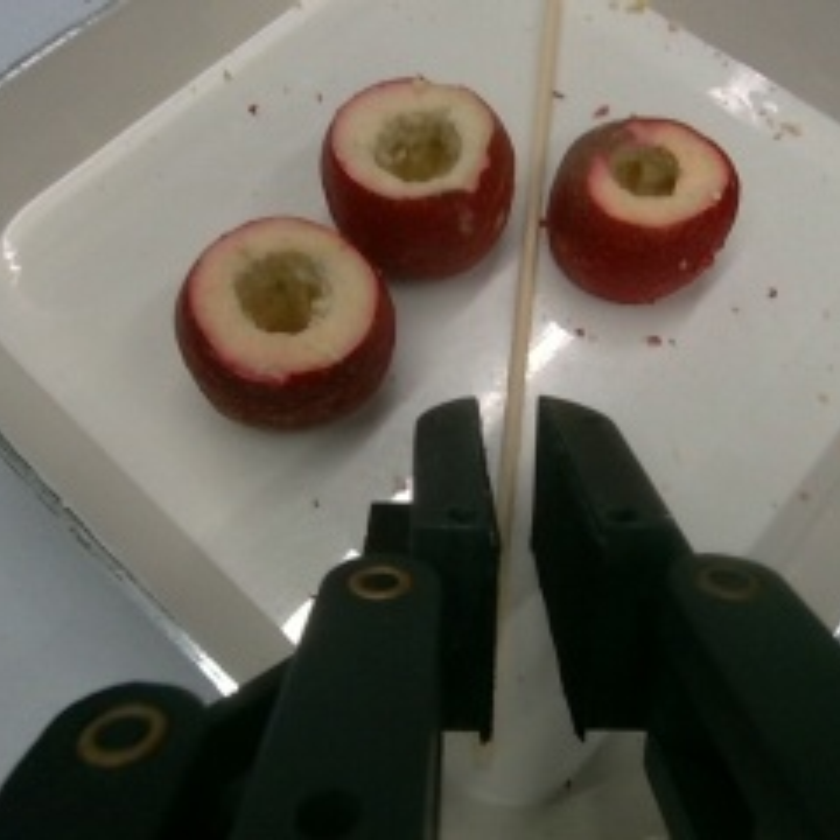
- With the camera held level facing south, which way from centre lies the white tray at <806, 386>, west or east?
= west
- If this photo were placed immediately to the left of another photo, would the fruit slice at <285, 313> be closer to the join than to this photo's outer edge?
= no
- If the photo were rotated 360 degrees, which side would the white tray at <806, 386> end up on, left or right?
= right
